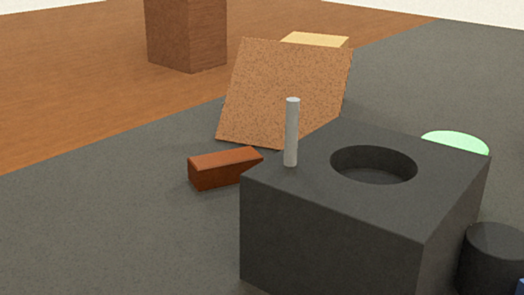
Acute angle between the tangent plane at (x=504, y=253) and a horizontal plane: 1°
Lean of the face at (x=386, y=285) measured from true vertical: 0°
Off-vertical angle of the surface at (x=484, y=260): 0°
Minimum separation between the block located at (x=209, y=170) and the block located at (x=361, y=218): 6 cm
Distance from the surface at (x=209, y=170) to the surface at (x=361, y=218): 18 cm
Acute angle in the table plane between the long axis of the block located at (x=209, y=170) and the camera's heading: 63°
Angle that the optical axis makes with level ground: 25°
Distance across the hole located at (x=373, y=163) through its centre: 5 cm
